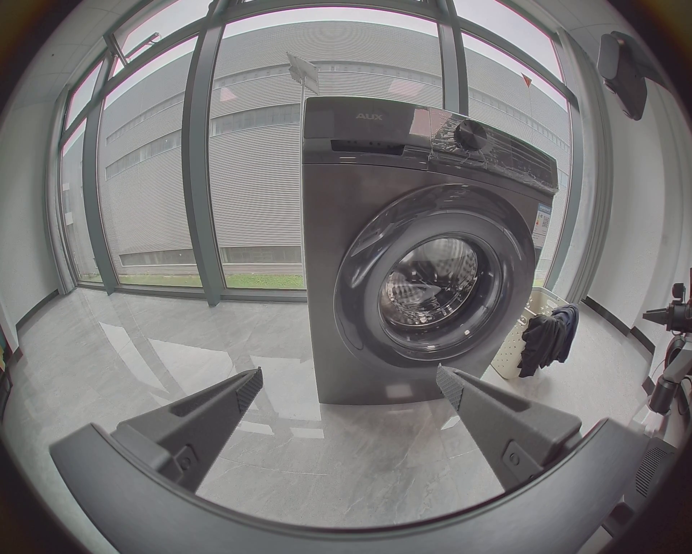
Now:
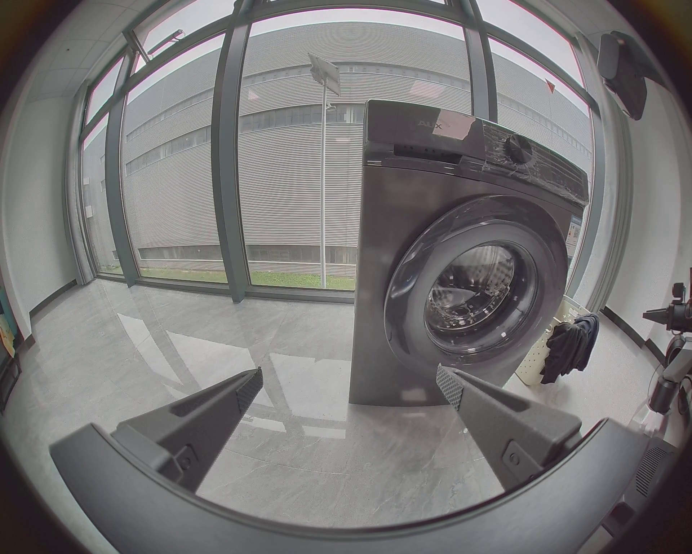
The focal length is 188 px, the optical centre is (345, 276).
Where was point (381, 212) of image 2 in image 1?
[323, 209]
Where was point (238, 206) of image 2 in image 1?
[210, 210]
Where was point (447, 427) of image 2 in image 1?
[421, 425]
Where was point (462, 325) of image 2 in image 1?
[423, 321]
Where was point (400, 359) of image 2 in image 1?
[359, 357]
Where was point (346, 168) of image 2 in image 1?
hidden
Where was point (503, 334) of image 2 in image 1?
[466, 332]
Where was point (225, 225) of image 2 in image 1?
[198, 229]
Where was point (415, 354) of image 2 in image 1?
[374, 352]
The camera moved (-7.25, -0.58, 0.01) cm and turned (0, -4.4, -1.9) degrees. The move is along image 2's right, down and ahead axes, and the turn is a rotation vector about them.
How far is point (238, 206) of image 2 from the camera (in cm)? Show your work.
Match in image 1: (210, 210)
Lens distortion: too large to triangulate
Depth by eye ≈ 103.9 cm
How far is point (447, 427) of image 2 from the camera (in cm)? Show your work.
Match in image 1: (421, 425)
Lens distortion: too large to triangulate
Depth by eye ≈ 48.1 cm
